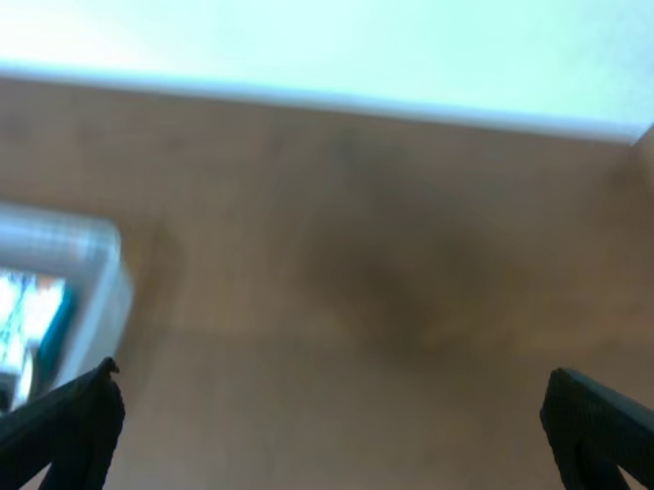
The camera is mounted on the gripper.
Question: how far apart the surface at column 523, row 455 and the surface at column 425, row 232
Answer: Approximately 258 millimetres.

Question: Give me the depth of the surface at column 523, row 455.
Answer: Approximately 418 millimetres.

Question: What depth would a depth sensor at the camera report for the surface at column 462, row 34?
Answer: Approximately 532 millimetres.

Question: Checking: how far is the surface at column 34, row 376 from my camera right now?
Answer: Approximately 387 millimetres.

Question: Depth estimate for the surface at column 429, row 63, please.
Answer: Approximately 568 millimetres.

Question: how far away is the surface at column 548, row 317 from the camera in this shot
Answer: Approximately 495 millimetres.

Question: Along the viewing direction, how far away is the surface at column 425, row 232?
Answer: Approximately 541 millimetres.

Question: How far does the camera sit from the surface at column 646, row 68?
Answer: Approximately 567 millimetres.

